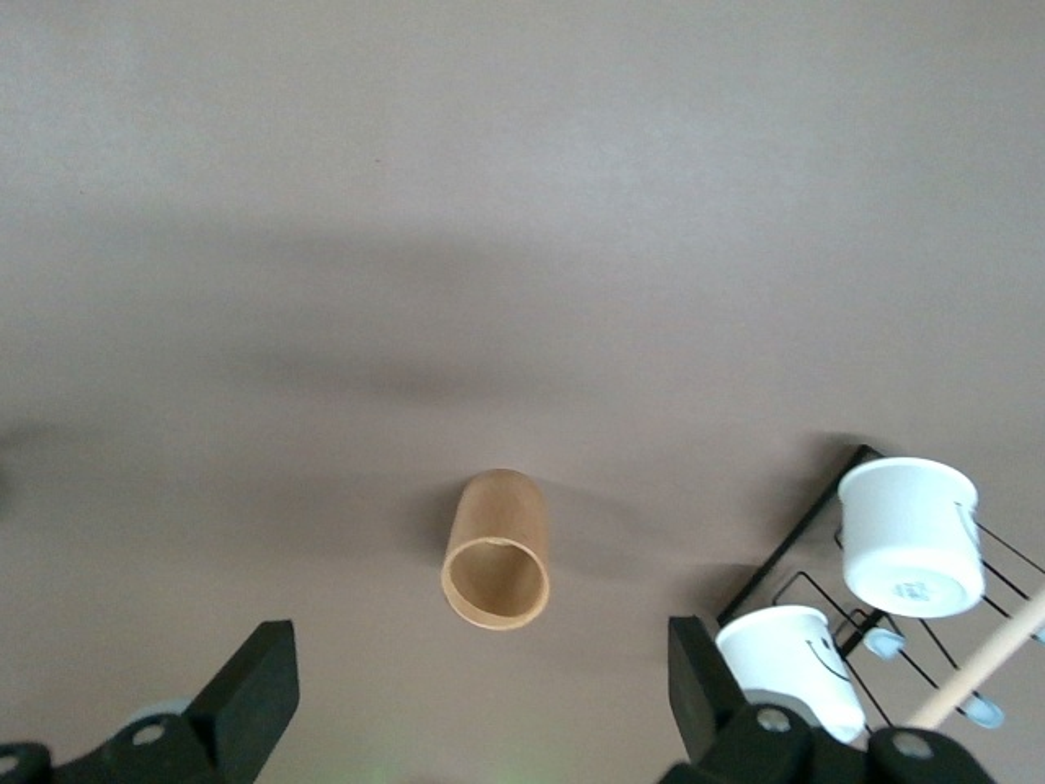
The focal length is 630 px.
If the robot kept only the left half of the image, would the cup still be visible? no
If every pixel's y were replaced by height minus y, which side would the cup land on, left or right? right
